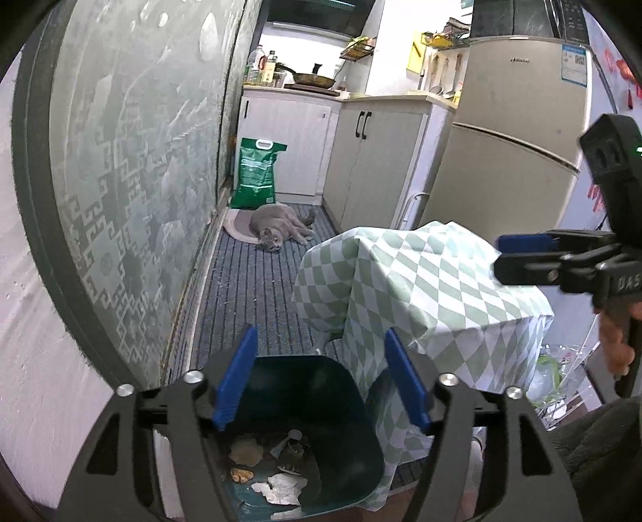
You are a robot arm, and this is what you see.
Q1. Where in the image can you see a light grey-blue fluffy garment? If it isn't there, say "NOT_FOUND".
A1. NOT_FOUND

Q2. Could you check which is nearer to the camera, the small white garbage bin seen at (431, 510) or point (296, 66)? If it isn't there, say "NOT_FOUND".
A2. NOT_FOUND

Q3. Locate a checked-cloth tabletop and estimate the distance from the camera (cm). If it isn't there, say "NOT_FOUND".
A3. (421, 280), 24 centimeters

